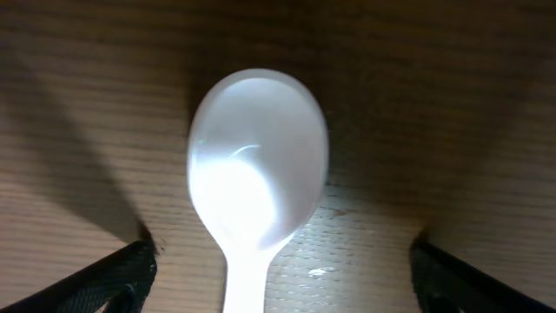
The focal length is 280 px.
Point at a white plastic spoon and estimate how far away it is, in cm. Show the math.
Pixel: (257, 153)
Edges: (189, 191), (321, 191)
Span in pixels = 321 - 189 = 132 px
Actual span: about 3.3 cm
Depth = focal length * actual span / span in pixels = 280 * 3.3 / 132 = 7.0 cm
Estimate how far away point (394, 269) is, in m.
0.10
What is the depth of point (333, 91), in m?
0.06
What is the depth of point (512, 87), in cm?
6.2
